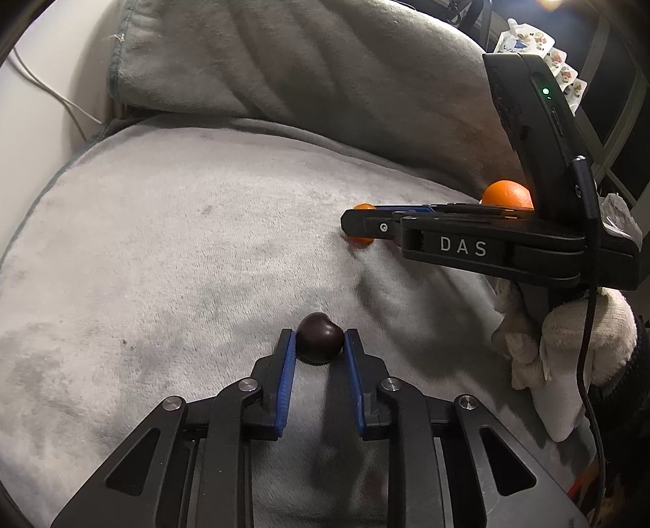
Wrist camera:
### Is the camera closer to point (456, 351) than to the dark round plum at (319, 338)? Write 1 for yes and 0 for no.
0

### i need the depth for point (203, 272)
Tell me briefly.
12.8 centimeters or so.

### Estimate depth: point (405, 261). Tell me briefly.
Maybe 18.4 centimeters.

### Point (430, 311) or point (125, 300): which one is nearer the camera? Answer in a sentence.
Point (125, 300) is nearer the lens.

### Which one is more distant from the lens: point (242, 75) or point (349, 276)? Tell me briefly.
Point (242, 75).

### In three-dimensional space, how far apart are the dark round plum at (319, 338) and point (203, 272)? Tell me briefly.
Looks like 7.3 centimeters.

